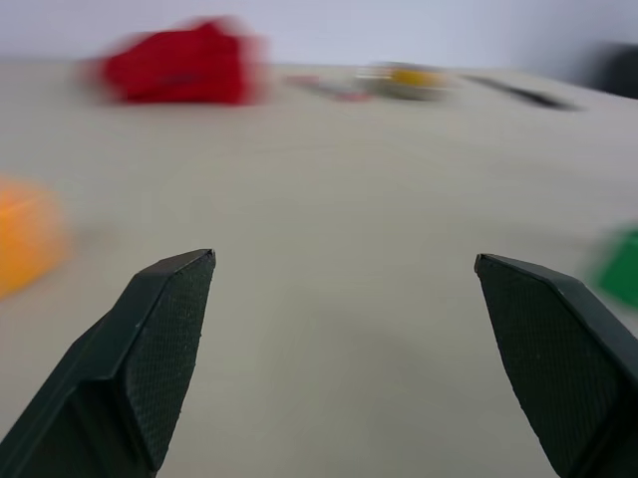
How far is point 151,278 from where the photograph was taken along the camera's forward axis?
0.07 m

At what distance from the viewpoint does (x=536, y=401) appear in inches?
2.92

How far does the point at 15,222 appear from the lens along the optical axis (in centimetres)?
16.6

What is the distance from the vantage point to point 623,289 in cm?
19.5

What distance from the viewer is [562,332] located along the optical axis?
0.07m

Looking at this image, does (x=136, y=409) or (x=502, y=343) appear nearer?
(x=136, y=409)

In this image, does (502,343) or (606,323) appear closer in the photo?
(606,323)

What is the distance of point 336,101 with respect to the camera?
1.758 ft

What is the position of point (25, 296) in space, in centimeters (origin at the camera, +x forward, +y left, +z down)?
(16.5, 12.5, 2.4)

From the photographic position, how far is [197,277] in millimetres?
88

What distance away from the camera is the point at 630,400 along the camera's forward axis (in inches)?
2.20

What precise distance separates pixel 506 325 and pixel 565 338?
0.02 metres

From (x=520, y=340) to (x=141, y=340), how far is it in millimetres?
73

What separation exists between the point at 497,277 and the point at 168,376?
7.4 cm

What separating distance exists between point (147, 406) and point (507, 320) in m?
0.07

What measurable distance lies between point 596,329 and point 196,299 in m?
0.08

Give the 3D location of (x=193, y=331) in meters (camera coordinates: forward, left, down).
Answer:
(0.085, 0.027, 0.020)

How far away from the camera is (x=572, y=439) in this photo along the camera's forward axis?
2.55 inches

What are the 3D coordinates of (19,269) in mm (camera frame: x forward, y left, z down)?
(171, 132, 13)
